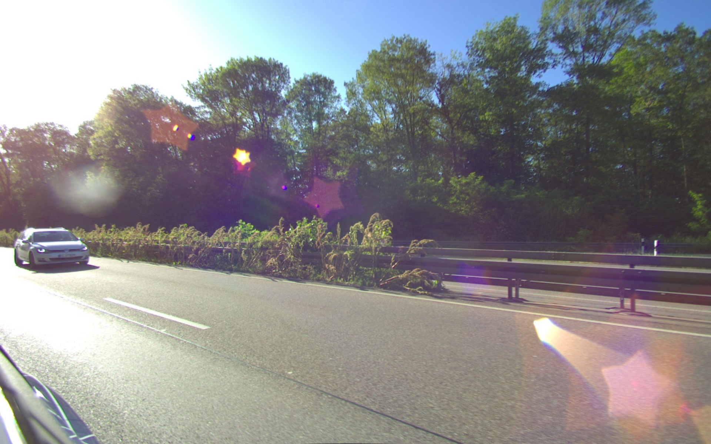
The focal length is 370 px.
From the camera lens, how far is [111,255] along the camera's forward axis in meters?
20.1

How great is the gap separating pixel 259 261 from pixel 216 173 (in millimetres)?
44712

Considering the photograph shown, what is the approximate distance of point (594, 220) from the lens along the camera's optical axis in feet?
102

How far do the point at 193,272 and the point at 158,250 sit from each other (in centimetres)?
471

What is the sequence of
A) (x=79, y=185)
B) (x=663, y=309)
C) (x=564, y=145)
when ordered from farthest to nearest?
(x=79, y=185)
(x=564, y=145)
(x=663, y=309)

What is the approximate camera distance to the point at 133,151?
233 feet

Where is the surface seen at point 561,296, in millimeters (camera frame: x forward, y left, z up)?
(9878, -5671, -1962)

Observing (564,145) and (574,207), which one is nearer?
(574,207)

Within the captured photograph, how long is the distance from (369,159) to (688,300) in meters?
31.0

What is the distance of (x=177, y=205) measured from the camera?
5220 centimetres

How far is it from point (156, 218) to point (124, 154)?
2650 centimetres

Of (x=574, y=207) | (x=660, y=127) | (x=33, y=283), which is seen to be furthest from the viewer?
(x=660, y=127)

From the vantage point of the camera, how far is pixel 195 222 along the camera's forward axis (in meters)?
50.5

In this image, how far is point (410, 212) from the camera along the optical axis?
37.0 m

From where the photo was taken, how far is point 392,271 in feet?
28.2

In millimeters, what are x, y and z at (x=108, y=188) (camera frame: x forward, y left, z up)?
(58321, 38177, 4980)

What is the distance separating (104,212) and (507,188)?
5675 centimetres

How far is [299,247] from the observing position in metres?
11.1

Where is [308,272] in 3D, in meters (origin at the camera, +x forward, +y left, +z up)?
(10.38, 1.17, -1.42)

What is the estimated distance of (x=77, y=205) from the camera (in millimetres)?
62655

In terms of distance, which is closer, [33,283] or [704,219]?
[33,283]

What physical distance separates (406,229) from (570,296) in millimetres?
26835

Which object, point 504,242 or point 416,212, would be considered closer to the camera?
point 504,242
